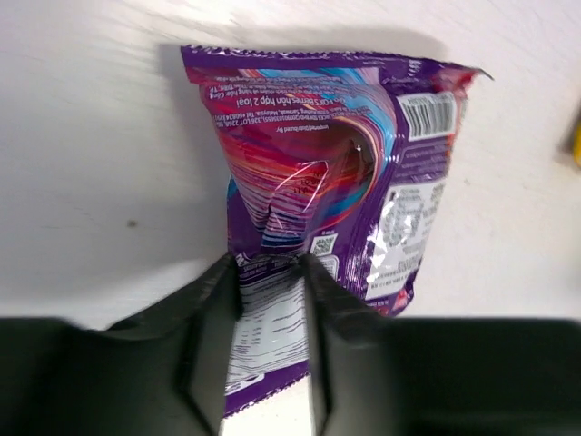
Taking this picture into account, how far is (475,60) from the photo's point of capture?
0.599 feet

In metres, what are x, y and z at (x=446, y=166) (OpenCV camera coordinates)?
(0.071, -0.024, 0.154)

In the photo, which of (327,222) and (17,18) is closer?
(17,18)

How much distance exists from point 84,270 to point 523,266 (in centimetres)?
34.5

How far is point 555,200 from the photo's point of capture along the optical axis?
294 millimetres

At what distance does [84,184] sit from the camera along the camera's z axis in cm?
11.9

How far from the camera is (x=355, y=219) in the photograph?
0.459 feet

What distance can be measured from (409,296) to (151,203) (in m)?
0.14

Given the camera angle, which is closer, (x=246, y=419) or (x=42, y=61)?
(x=42, y=61)

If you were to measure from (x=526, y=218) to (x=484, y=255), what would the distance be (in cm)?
4.9

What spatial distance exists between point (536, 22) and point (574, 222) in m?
0.23

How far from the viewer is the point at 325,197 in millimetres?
125

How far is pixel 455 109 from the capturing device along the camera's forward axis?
0.475 feet

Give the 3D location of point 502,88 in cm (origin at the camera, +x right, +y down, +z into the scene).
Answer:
(12.6, -7.6, 20.2)

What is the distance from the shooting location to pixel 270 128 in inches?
4.30

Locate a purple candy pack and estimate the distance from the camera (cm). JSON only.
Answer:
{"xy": [336, 173], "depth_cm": 12.3}

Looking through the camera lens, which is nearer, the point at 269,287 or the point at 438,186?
the point at 269,287

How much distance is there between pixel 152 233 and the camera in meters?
0.14
